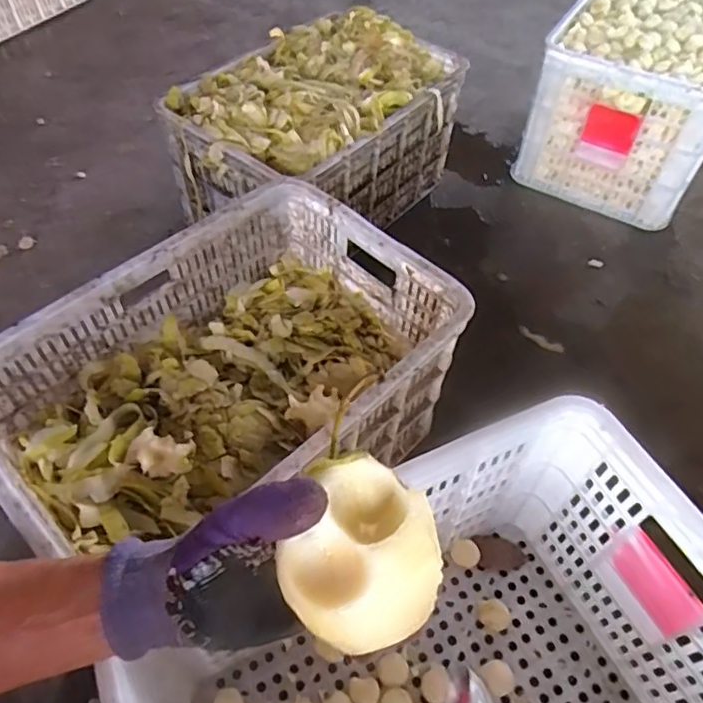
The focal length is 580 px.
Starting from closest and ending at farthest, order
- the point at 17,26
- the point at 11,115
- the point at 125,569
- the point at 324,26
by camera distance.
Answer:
1. the point at 125,569
2. the point at 324,26
3. the point at 11,115
4. the point at 17,26

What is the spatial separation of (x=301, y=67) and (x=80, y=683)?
1.019 meters

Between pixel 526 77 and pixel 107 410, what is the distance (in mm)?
1346

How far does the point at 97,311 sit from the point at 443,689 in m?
0.621

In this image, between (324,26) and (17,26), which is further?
(17,26)

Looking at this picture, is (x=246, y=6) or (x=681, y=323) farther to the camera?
(x=246, y=6)

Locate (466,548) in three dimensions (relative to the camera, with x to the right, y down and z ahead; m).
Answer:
(0.156, 0.267, 0.802)

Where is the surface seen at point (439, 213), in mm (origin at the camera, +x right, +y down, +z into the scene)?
(187, -297, 1228)

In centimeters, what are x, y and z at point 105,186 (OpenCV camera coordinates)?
(-53.3, -35.9, 122.0)

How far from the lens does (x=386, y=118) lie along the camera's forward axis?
0.972 metres

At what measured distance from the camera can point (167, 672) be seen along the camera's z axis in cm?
61.2

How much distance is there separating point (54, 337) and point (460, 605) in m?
0.613

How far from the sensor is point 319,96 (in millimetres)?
995

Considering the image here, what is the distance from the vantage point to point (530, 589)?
0.782 metres

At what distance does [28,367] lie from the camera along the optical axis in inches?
26.87

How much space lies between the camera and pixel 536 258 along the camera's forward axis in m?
1.147

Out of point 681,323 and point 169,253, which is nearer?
point 169,253

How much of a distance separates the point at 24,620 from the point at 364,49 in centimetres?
109.2

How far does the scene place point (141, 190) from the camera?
118.5cm

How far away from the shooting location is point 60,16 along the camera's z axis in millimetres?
1666

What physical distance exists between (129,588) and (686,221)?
1296mm

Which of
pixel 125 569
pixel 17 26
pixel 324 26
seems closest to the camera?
pixel 125 569

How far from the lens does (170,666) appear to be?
62.4 centimetres
